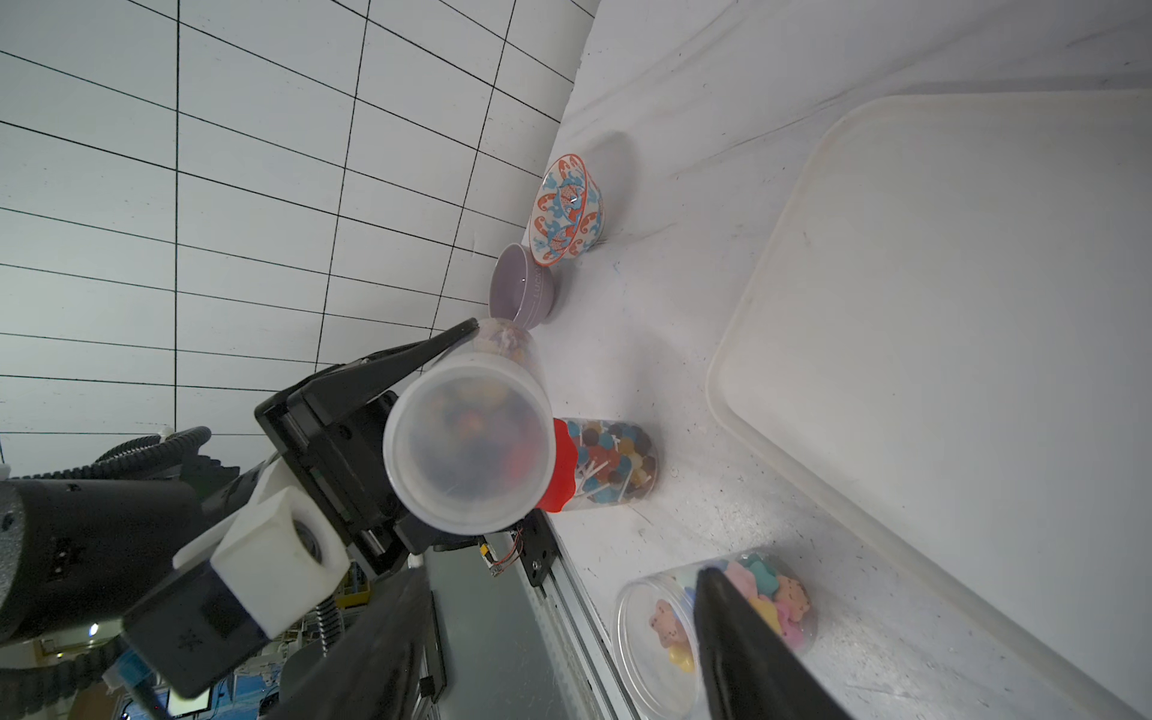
Operator: how far between the plain lilac bowl at pixel (534, 286) and the lid at pixel (470, 438)
Use inches.
Robot: 15.4 inches
Operator: Quick one: is the lid at pixel (470, 438) under 5 inches wide?
Robot: yes
Operator: Distance from camera: which is greater, the jar at pixel (654, 628) or the plain lilac bowl at pixel (534, 286)?
Robot: the plain lilac bowl
